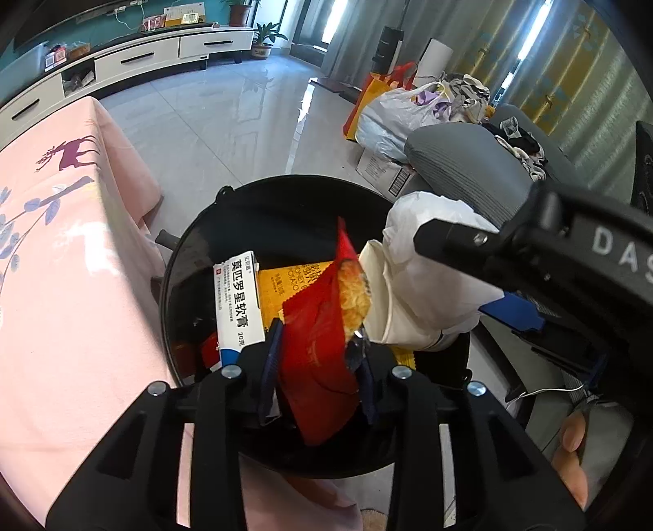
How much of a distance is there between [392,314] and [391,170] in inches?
32.23

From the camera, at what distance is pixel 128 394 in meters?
0.093

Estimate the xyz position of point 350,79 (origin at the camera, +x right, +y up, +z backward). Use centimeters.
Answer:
(26.7, 148.1, -160.9)

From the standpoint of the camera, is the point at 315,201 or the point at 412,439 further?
the point at 315,201

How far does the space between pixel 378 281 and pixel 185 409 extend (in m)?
0.128

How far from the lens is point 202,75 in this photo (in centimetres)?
122.8

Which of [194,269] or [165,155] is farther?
[165,155]

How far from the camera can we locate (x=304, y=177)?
201 mm

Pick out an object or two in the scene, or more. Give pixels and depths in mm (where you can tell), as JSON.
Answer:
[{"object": "snack bag", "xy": [323, 347]}, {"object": "yellow packet", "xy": [286, 286], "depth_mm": 198}, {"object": "long white cabinet", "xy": [135, 57]}, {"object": "round black trash bin", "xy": [286, 196], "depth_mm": 205}]

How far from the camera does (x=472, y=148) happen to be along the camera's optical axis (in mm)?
495

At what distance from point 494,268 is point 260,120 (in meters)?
1.193

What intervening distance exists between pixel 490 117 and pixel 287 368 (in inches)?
49.21

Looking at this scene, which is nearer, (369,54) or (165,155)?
(165,155)

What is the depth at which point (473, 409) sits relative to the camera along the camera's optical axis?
0.178 ft

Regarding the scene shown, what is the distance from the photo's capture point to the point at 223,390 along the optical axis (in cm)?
6.6

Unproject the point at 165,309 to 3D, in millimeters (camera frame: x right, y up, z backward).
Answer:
(-81, -25, -115)

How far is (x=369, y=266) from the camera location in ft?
0.556

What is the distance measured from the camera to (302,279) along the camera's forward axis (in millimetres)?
200
